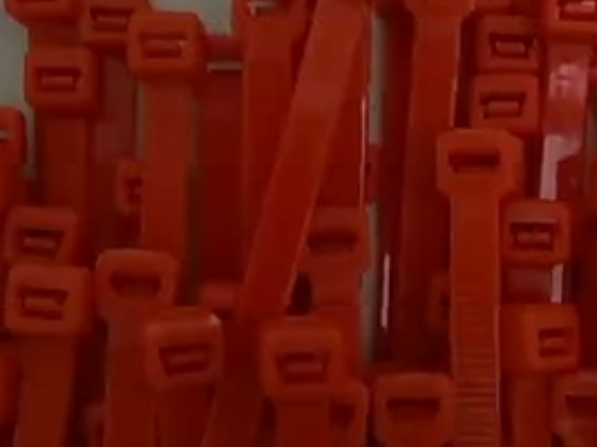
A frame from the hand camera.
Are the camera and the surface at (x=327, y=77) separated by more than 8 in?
no
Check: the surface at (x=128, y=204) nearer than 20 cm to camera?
yes
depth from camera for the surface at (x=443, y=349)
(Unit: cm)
11 cm
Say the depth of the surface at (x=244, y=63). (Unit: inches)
4 in
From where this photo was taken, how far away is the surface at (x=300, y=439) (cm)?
10 cm
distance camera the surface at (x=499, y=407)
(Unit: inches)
4 in
